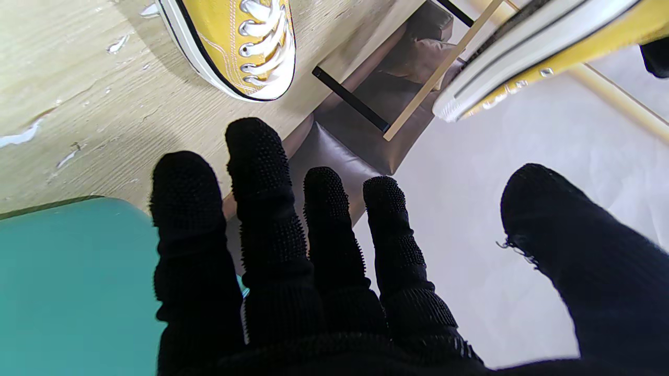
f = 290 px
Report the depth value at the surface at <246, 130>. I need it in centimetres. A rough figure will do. 8 cm
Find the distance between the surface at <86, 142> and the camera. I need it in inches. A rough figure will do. 8 in
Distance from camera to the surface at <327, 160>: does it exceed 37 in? no
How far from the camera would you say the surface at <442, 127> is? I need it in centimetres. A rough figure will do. 64 cm
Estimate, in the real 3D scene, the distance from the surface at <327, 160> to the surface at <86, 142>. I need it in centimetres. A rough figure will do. 43 cm
